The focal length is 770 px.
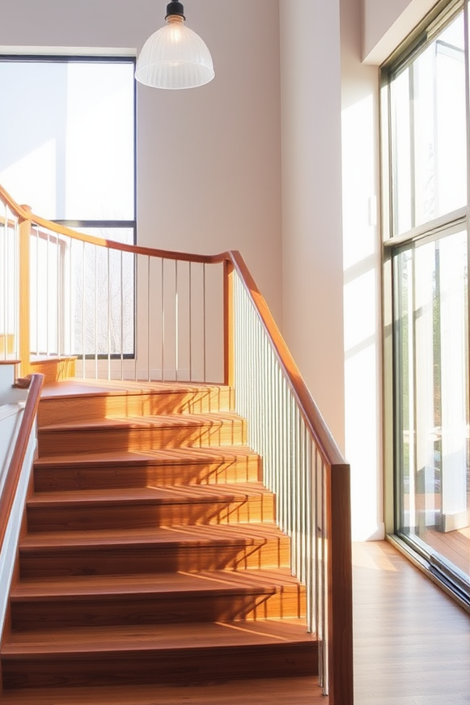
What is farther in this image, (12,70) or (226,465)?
(12,70)

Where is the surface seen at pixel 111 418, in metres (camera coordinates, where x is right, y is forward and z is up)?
(-0.72, 4.47, -0.37)

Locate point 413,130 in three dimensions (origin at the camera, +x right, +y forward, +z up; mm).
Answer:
(1112, 4773, 1386)

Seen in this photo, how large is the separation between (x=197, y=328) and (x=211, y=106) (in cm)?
192

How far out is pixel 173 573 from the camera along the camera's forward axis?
3509mm

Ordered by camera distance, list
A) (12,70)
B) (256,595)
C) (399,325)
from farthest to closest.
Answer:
1. (12,70)
2. (399,325)
3. (256,595)

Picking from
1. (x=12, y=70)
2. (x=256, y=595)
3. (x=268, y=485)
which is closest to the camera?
(x=256, y=595)

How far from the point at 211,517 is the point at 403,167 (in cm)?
261

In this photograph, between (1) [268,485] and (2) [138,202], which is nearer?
(1) [268,485]

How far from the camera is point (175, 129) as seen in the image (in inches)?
254

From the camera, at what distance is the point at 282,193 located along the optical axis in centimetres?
660

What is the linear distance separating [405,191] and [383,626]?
2.58 meters

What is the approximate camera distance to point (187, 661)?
119 inches

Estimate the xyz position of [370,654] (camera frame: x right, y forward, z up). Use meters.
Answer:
(0.60, 3.63, -1.33)

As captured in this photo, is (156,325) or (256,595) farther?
(156,325)

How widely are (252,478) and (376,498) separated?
1.47 meters

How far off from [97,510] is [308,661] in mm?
1200

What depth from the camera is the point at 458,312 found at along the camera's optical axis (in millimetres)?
4182

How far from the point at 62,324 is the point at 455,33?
3443 millimetres

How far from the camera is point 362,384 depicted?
202 inches

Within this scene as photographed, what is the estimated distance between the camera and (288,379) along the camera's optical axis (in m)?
3.30

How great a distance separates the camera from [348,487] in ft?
8.52

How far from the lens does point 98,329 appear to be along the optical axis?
654 cm
